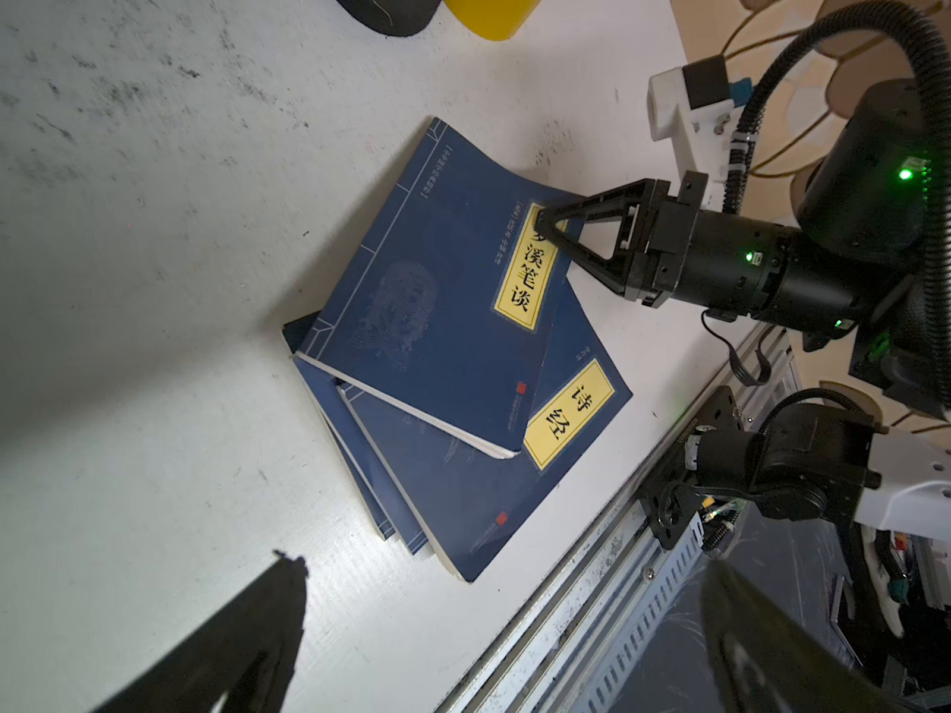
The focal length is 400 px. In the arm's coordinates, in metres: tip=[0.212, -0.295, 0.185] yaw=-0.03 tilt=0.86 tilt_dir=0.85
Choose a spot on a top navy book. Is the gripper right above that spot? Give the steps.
Top navy book: at (429, 308)
Where the gripper would land: (328, 488)
Gap right in the image ≈ 0.038 m
Gap up in the image ≈ 0.096 m
Image right, in the arm's axes = (cos(yaw), sin(yaw)) = (cos(-0.03), sin(-0.03)) = (1.000, -0.030)
Image up, in the arm's axes = (-sin(yaw), cos(yaw)) = (0.030, 1.000)
Move = gap right * image right + gap up * image up = 0.038 * (1.000, -0.030) + 0.096 * (0.030, 1.000) = (0.041, 0.095) m
Goal = tip + move = (0.212, -0.295) + (0.041, 0.095) = (0.253, -0.200) m
Length of the move = sqrt(0.041^2 + 0.095^2) = 0.103 m
Lined up (within 0.02 m)? 0.103 >= 0.02, so no
